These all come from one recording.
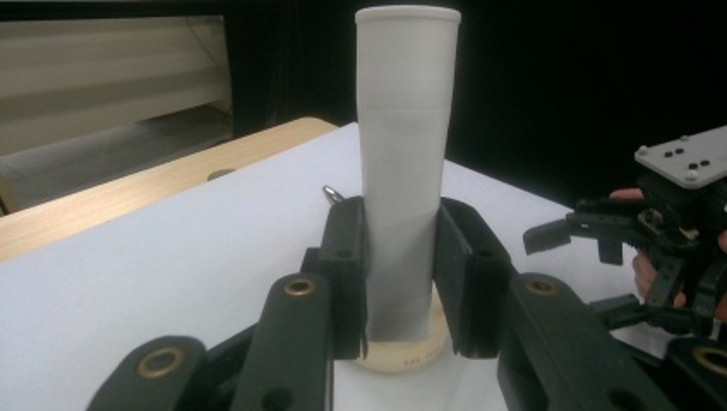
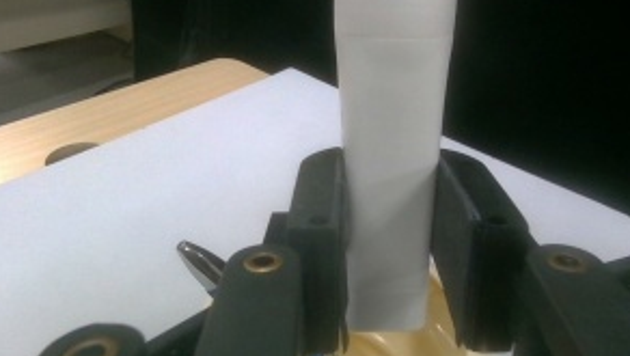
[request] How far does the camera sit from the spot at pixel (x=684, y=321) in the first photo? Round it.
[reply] 0.22 m
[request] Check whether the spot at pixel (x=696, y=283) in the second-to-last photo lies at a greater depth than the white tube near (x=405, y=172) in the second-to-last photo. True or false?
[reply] true
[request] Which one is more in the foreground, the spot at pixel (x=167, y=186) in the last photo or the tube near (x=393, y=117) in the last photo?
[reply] the tube near (x=393, y=117) in the last photo
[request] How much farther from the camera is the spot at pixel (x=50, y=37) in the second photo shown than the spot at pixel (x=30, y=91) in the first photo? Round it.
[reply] 0.31 m
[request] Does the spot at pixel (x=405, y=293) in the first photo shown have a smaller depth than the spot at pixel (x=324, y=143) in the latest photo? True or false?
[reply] true
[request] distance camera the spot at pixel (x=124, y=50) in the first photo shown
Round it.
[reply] 1.35 m
